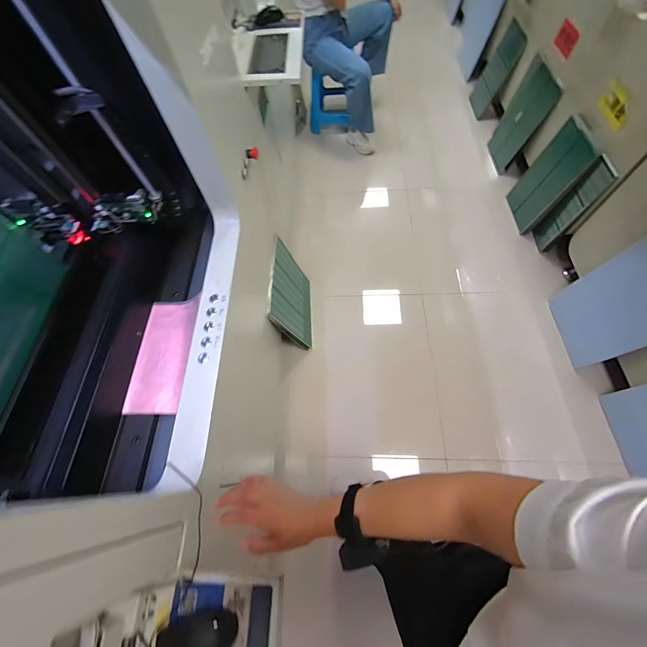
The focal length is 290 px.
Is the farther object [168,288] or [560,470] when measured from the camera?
[560,470]

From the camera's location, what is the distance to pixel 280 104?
5.717ft

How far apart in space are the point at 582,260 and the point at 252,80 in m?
1.575

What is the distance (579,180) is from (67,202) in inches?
75.34

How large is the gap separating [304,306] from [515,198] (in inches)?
52.07

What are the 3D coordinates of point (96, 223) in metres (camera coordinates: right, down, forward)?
(-0.588, -0.258, 0.763)

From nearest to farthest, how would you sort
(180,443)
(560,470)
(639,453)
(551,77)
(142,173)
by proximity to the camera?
(180,443) → (142,173) → (639,453) → (560,470) → (551,77)

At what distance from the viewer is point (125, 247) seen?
0.830 metres

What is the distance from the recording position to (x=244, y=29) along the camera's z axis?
1.057 meters

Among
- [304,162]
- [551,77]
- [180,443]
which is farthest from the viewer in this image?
[304,162]

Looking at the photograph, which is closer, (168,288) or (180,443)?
(180,443)

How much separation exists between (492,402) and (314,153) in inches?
81.53

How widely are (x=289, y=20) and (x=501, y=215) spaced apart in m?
1.387

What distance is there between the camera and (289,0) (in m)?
1.751

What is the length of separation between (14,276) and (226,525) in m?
0.710

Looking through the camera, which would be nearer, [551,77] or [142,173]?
[142,173]

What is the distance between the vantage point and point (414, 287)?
1566 millimetres

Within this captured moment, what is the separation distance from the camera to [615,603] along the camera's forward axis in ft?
0.583

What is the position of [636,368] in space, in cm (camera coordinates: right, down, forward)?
(125.2, 17.9, 117.9)

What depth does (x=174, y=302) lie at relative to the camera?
85.4cm

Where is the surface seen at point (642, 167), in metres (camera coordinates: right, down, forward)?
(1.130, -0.555, 1.045)

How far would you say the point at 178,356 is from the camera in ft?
2.575

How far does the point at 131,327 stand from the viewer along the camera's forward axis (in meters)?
0.791
